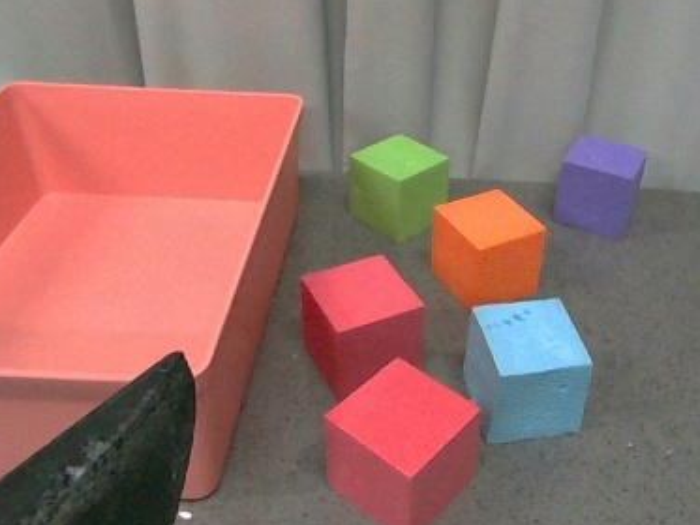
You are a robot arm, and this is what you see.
Given the red bin at (256, 272) and the point at (383, 19), the farther one from the lens is the point at (383, 19).
From the lens, the point at (244, 524) is about 16in away.
Measured from the camera, the point at (323, 225) is 25in away.
The distance from the camera to the point at (55, 409) minus the distance to the point at (107, 432) comes out to 12in.
Seen from the camera, the point at (654, 83) lies at a depth of 25in.
The image puts the point at (87, 201) at a depth of 27in.
